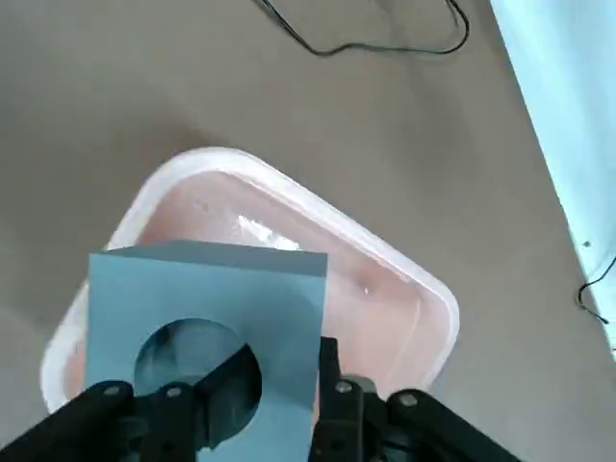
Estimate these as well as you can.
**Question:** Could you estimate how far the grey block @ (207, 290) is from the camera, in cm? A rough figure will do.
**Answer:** About 14 centimetres

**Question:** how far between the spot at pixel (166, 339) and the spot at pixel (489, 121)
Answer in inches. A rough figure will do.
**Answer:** About 20 inches

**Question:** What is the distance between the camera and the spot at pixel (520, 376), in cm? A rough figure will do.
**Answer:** About 66 centimetres

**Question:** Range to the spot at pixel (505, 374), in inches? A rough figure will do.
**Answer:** About 25 inches

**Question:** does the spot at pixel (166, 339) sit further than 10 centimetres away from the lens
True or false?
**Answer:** True

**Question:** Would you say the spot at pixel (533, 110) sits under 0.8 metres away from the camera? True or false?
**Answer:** True

